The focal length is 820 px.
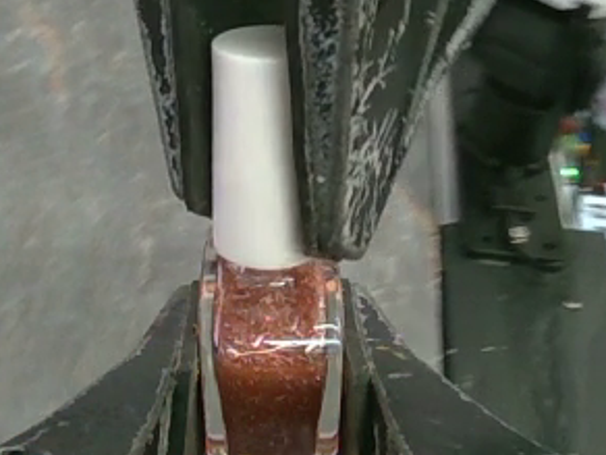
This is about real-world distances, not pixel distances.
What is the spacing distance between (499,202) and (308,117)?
452 mm

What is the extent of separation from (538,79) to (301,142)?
400 mm

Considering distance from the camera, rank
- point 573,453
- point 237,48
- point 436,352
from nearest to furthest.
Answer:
point 237,48, point 573,453, point 436,352

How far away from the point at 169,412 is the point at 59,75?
532 mm

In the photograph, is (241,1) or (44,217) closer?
(241,1)

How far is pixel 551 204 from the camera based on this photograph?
1.767ft

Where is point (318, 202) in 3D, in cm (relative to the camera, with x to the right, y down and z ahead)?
(0.2, -0.3, 10.3)

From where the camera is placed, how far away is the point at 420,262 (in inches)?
20.06

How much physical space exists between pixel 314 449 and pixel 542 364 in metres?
0.379

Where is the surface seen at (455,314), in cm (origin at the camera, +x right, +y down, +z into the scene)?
(9.0, 5.1, 48.6)

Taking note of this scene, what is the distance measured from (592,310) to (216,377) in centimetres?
42.8

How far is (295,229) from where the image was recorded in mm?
111

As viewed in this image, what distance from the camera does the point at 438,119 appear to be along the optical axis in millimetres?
585

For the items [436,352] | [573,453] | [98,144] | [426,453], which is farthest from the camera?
[98,144]

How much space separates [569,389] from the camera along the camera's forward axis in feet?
1.513

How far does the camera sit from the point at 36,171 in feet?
1.712

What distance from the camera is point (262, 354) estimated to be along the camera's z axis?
0.111m

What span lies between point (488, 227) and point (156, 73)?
438 millimetres

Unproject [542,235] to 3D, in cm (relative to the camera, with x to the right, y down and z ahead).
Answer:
(15.2, 0.5, 52.0)

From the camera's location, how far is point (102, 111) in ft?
1.847

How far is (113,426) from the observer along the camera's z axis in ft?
0.283

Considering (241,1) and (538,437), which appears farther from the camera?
(538,437)

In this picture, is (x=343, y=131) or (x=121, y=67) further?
(x=121, y=67)
